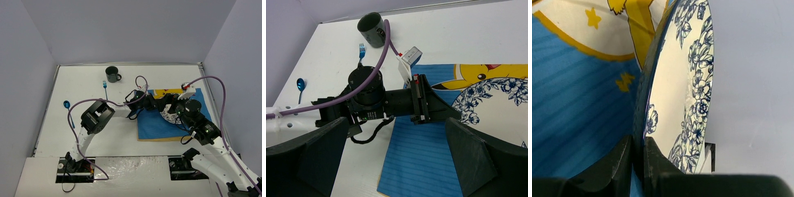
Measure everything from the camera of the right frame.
depth reading for the plate at pixel (685, 95) = 25.8 cm
spatial distance the plate at pixel (685, 95) to the mat at pixel (543, 117) = 16.5 cm
the mat at pixel (543, 117) camera depth = 12.8 cm
the point at (734, 164) depth value = 61.5 cm
the point at (574, 126) z distance from camera = 15.2 cm
